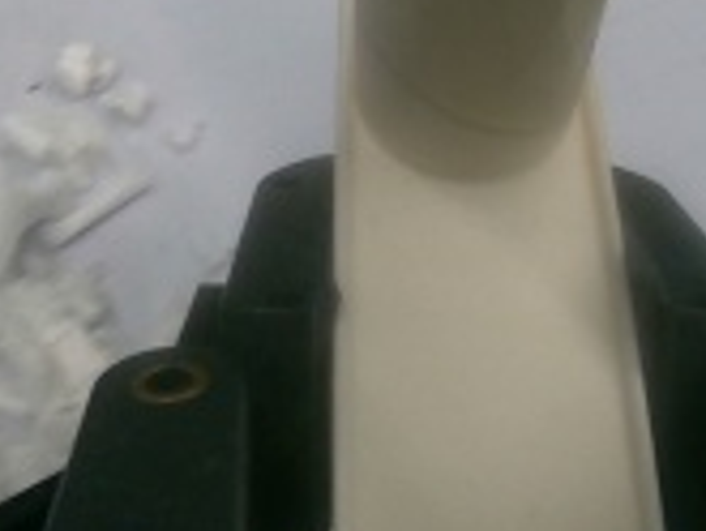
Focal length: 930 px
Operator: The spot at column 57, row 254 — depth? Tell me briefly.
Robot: Close to 23.0 cm.
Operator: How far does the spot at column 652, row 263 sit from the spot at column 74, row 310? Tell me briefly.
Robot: Roughly 16.4 cm.
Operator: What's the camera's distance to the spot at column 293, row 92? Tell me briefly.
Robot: It's roughly 28.0 cm from the lens.
